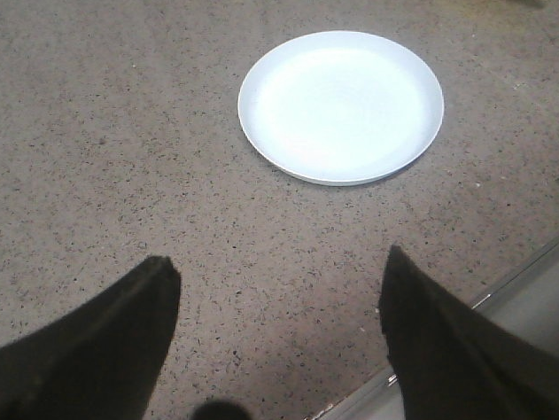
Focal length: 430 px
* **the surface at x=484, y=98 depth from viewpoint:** 402 millimeters
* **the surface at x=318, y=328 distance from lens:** 308 millimeters
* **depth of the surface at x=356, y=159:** 372 millimeters
